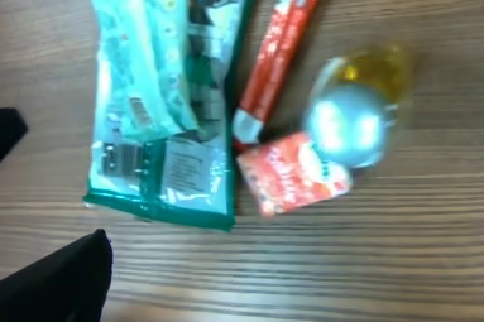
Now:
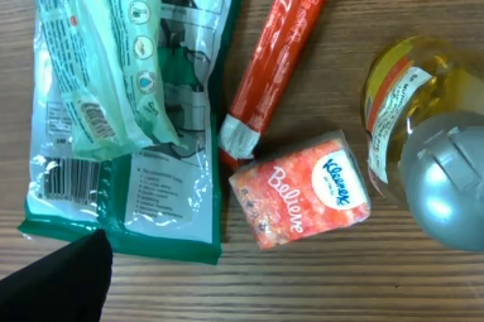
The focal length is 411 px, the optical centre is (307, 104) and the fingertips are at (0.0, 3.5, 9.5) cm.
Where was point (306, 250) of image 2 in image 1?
[303, 223]
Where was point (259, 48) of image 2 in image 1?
[261, 55]
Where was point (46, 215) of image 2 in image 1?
[103, 189]
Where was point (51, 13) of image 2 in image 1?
[109, 32]
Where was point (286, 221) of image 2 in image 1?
[281, 193]
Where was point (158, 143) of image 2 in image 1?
[185, 130]
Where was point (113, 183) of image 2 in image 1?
[152, 163]
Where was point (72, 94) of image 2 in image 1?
[122, 91]
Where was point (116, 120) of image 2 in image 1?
[153, 111]
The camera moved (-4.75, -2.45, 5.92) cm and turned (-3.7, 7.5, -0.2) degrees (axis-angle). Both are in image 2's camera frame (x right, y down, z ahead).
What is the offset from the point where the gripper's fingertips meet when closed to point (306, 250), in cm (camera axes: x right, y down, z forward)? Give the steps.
Same point in image 1: (303, 223)
Lens distortion: small
Without the rotation = (303, 223) rotated by (3.7, -7.5, 0.2) degrees = (249, 196)
Disparity in x = 249 - 306 = -57 px
Pixels from centre = 249 - 307 = -58 px
Depth = (focal length * move right - pixels from centre * move ahead) / disparity = (411 * (-4.75) - (-58) * 5.92) / (-57) = (-1952.25 - (-343.36)) / (-57) = -1608.89 / (-57) = 28.2 cm
Right of the camera = (x - centre x) * depth / focal length = (306 - 307) * 28.2 / 411 = -0.1 cm
Down from the camera = (y - centre y) * depth / focal length = (250 - 104) * 28.2 / 411 = 10.0 cm
Offset = (right, down, depth) - fingertips = (-0.1, 10.0, 28.2) - (0.0, 3.5, 9.5) = (-0.1, 6.5, 18.7) cm
Between the fingers? no
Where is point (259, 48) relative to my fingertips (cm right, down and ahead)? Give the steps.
Same point in image 1: (261, 55)
Lens distortion: small
Without the rotation = (261, 55) rotated by (3.7, -7.5, 0.2) degrees = (205, 26)
Disparity in x = 205 - 259 = -54 px
Pixels from centre = 205 - 307 = -102 px
Depth = (focal length * move right - pixels from centre * move ahead) / disparity = (411 * (-4.75) - (-102) * 5.92) / (-54) = (-1952.25 - (-603.84)) / (-54) = -1348.41 / (-54) = 25.0 cm
Right of the camera = (x - centre x) * depth / focal length = (259 - 307) * 25.0 / 411 = -2.9 cm
Down from the camera = (y - centre y) * depth / focal length = (48 - 104) * 25.0 / 411 = -3.4 cm
Offset = (right, down, depth) - fingertips = (-2.9, -3.4, 25.0) - (0.0, 3.5, 9.5) = (-2.9, -6.9, 15.5) cm
Between the fingers? no
